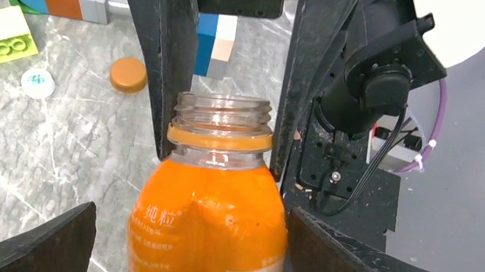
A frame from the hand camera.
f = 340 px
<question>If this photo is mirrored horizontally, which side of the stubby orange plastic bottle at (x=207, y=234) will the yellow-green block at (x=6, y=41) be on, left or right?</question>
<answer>Right</answer>
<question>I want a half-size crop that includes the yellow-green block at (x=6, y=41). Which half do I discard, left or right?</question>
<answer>Right</answer>
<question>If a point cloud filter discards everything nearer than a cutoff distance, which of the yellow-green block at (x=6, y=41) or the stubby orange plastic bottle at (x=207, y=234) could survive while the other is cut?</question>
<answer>The yellow-green block</answer>
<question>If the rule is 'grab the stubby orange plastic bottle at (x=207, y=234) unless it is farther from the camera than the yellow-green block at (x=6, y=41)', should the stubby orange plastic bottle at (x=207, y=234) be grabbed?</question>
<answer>Yes</answer>
